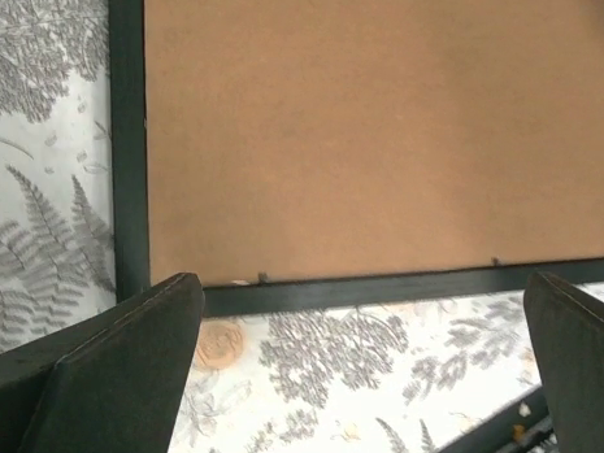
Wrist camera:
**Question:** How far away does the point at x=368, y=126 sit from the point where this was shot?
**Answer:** Approx. 0.320 m.

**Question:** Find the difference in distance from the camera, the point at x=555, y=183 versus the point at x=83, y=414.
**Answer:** Approx. 0.261 m.

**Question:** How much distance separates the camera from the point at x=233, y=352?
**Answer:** Approx. 0.302 m.

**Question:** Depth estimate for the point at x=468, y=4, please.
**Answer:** Approx. 0.346 m.

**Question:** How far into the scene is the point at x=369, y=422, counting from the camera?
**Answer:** Approx. 0.318 m.

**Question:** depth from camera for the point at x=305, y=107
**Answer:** Approx. 0.312 m.

